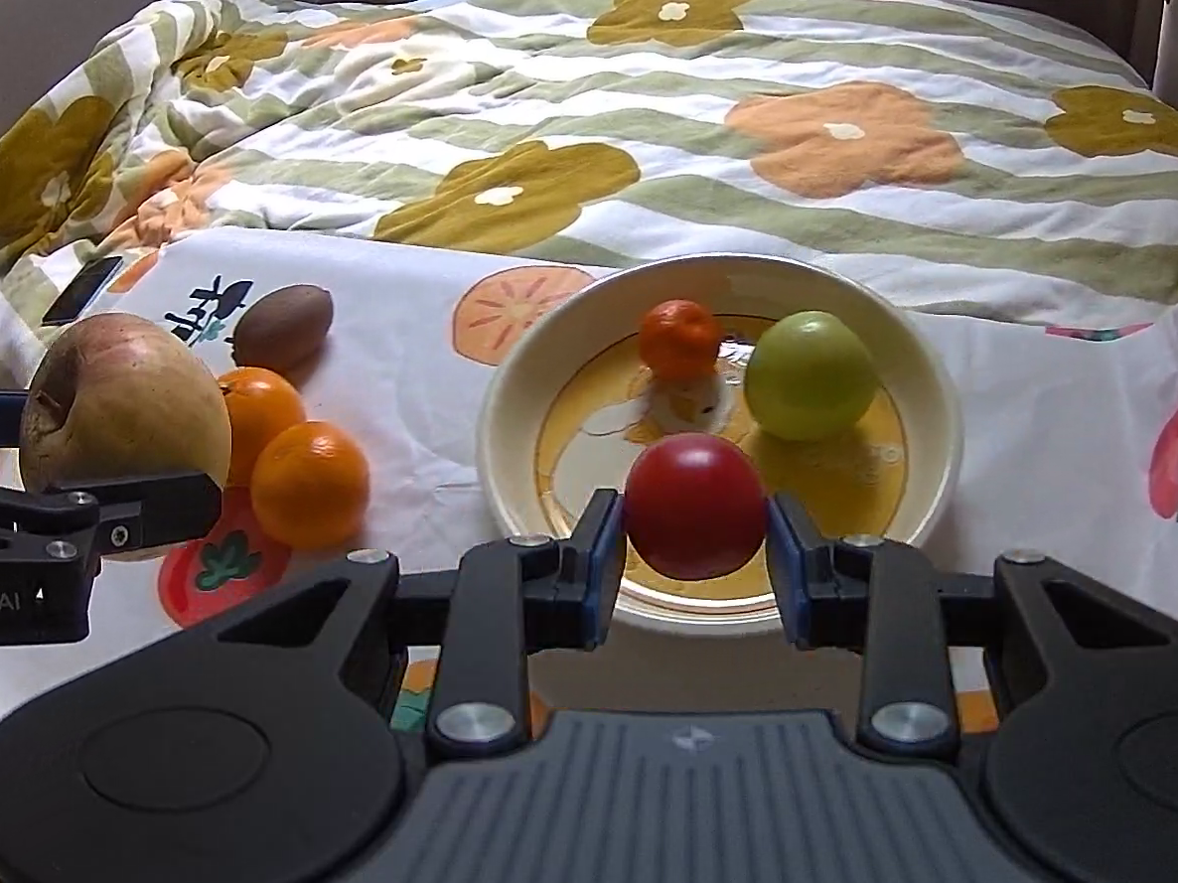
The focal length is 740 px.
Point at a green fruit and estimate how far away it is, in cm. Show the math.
Position in the image: (811, 390)
Opposite edges: (776, 442), (843, 322)
Size in pixels = √((843 - 776)² + (442 - 322)²) = 137 px
Physical size ≈ 5.6 cm
Distance from the camera = focal length · physical size / size in pixels = 740 · 5.6 / 137 = 30.2 cm
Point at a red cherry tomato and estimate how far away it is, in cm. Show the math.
Position in the image: (695, 510)
Opposite edges: (695, 433), (695, 580)
Size in pixels = 580 - 433 = 147 px
Physical size ≈ 2.9 cm
Distance from the camera = focal length · physical size / size in pixels = 740 · 2.9 / 147 = 14.6 cm
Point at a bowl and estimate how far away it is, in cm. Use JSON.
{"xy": [934, 438], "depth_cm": 29.1}
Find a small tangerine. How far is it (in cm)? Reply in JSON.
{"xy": [680, 339], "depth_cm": 32.9}
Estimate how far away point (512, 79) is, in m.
1.053
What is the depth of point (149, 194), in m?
0.915
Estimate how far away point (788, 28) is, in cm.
106.3
